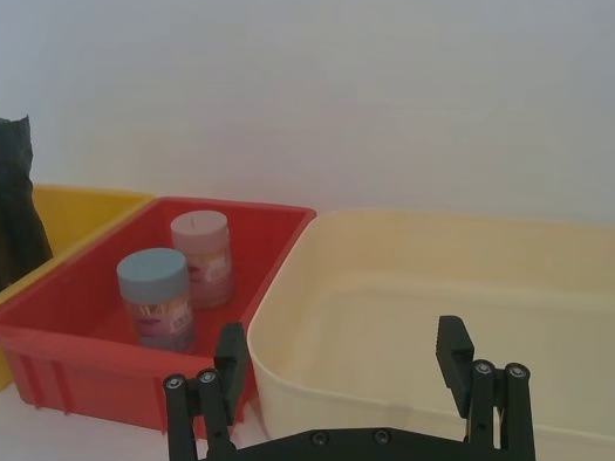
Which is farther away in this picture, pixel [257, 282] or pixel [339, 370]?
=> pixel [257, 282]
Quick one: pixel [295, 80] or pixel [110, 428], which is farther out from the camera?
=> pixel [295, 80]
How much distance separates the camera from pixel [108, 240], in cm?
=> 41.0
is pixel [418, 138] more distant from the lens than pixel [278, 459]
=> yep
